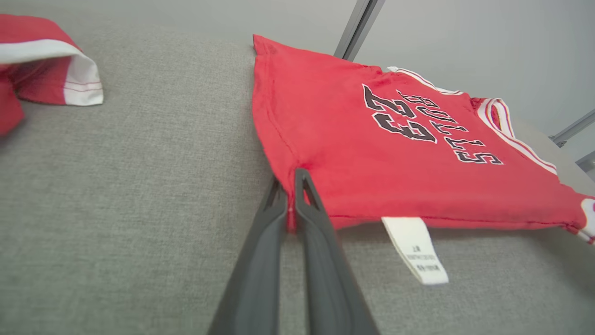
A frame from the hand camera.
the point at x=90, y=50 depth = 217 mm
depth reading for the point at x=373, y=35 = 600 mm
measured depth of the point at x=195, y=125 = 186 mm
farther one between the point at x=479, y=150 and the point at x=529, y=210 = the point at x=479, y=150
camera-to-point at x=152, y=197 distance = 142 mm
